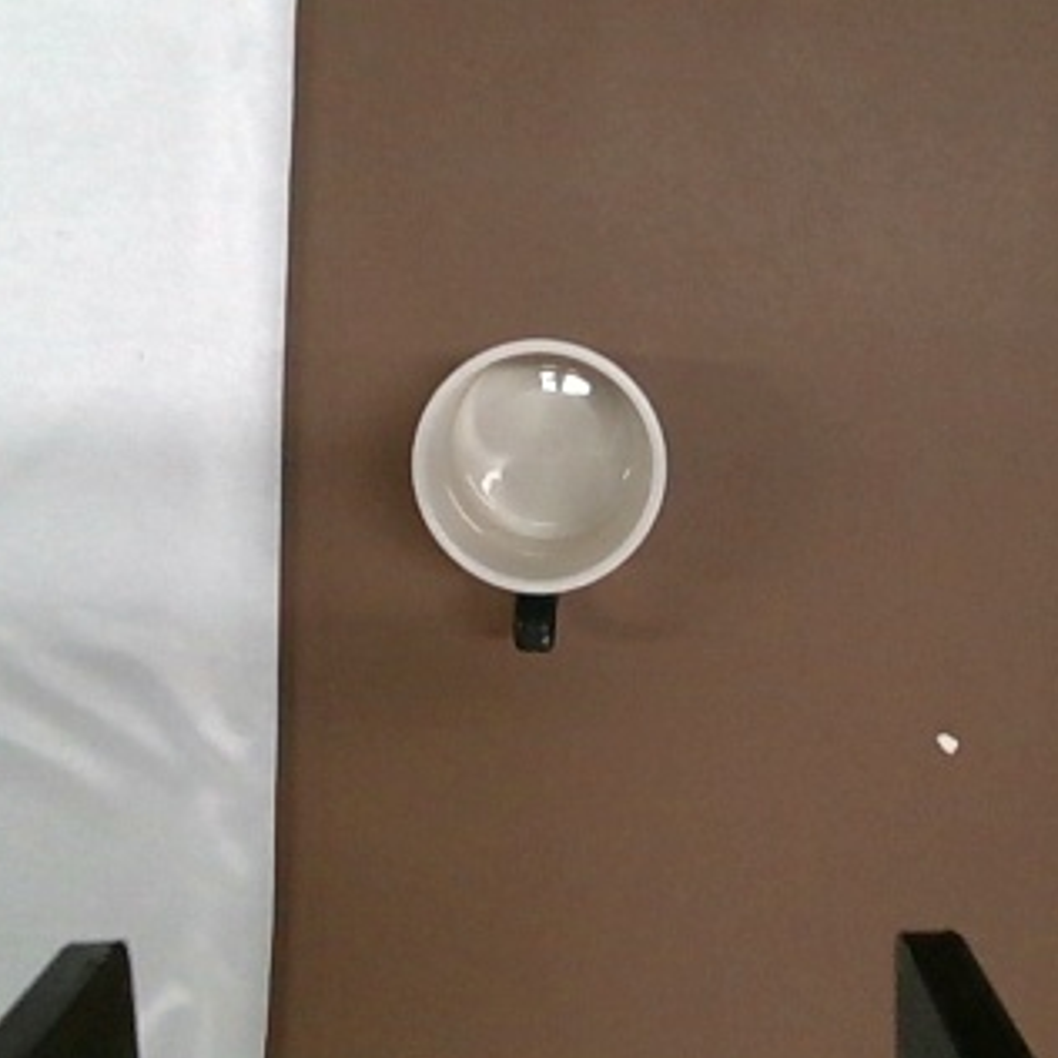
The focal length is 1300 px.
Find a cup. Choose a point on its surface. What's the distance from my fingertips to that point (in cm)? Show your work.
Where the fingertips would meet: pixel (519, 955), depth ≈ 16.4 cm
Cup: pixel (540, 463), depth ≈ 56.3 cm
Forward = object depth − fingertip depth = 56.3 − 16.4 = 39.9 cm
Right of the fingertips ≈ -1.7 cm
Down from the fingertips ≈ -6.9 cm
Distance = √(forward² + right² + down²) = √(39.9² + (-1.7)² + (-6.9)²) = 40.5 cm
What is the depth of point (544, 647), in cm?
54.1
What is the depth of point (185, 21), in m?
0.543
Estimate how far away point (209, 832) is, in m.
0.588
